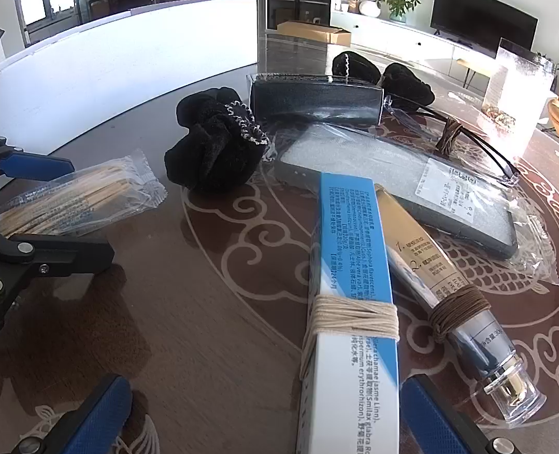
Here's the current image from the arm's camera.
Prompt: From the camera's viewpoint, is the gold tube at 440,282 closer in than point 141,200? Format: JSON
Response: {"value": true}

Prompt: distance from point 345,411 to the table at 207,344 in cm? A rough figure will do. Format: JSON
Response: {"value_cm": 6}

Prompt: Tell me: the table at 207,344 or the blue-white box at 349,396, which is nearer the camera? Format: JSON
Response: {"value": "blue-white box"}

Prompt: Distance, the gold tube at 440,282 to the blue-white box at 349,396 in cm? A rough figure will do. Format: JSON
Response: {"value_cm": 8}

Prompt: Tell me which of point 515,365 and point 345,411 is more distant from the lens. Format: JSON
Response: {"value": "point 515,365"}

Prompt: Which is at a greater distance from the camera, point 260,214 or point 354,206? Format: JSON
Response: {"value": "point 260,214"}

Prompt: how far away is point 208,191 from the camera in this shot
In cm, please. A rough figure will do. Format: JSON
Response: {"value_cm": 17}

